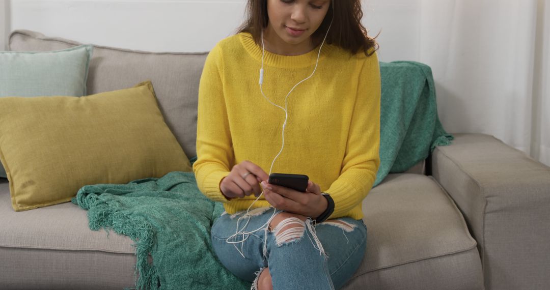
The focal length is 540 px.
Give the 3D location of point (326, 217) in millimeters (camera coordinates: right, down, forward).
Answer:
(119, 168, 1255)

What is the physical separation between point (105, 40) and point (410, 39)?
1.32 meters

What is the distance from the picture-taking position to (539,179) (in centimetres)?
148

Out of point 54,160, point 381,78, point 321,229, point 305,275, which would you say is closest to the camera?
point 305,275

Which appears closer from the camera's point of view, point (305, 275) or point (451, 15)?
point (305, 275)

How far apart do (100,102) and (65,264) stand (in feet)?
2.17

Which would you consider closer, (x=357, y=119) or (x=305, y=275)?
(x=305, y=275)

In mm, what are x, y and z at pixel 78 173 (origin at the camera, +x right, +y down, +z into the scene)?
(-612, 88, 1695)

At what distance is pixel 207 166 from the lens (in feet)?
4.43

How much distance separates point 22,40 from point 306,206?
1.56m

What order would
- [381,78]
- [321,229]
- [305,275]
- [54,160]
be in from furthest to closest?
[381,78], [54,160], [321,229], [305,275]

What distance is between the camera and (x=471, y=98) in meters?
2.26

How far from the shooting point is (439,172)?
1.93 metres

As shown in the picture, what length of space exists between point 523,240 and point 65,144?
4.51 ft

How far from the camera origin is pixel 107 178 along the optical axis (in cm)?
176

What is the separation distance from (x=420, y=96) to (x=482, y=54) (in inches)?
14.4

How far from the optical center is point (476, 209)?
4.94 feet

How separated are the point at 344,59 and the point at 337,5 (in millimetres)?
141

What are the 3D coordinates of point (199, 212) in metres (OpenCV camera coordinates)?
(-0.21, 0.19, 1.55)

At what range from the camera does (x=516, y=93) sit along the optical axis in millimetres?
2205

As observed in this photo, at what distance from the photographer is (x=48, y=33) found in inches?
93.6

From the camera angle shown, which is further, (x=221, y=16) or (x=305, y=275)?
(x=221, y=16)

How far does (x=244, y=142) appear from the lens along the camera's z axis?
1404 mm
